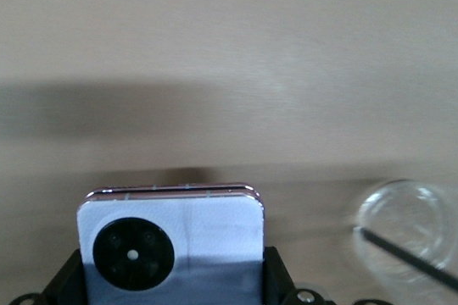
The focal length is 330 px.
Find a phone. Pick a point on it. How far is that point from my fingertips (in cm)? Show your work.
Where the fingertips would meet: pixel (176, 257), depth ≈ 16.4 cm
Phone: pixel (172, 254), depth ≈ 12.8 cm
Ahead = object depth − fingertip depth = 12.8 − 16.4 = -3.6 cm
Right of the fingertips ≈ 0.1 cm
Down from the fingertips ≈ -1.4 cm
Distance = √(ahead² + right² + down²) = √((-3.6)² + 0.1² + (-1.4)²) = 3.9 cm
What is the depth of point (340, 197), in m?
0.189
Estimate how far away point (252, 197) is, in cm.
12.7
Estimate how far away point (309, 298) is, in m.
0.106
